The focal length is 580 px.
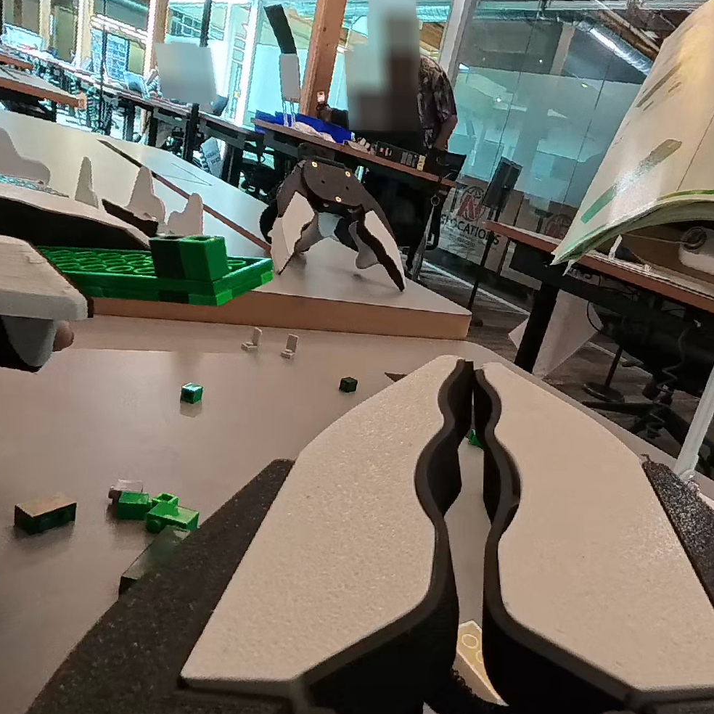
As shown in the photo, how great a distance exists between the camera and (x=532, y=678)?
6.4 cm

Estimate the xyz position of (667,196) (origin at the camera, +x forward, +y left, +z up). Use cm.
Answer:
(25.0, -14.2, 7.3)

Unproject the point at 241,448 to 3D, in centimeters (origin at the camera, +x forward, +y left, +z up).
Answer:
(32.2, 5.6, -4.9)

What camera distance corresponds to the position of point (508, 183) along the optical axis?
372.0cm

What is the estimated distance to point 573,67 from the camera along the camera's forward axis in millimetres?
4596

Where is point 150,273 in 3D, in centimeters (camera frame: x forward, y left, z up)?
(17.3, 5.2, 2.1)

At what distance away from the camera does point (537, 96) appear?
4.907 m

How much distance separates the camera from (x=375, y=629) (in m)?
0.066

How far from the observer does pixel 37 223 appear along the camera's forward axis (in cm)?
21.3

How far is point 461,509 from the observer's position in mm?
304

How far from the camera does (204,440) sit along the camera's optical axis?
32.3 centimetres

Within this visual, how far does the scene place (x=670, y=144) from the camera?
0.278 meters
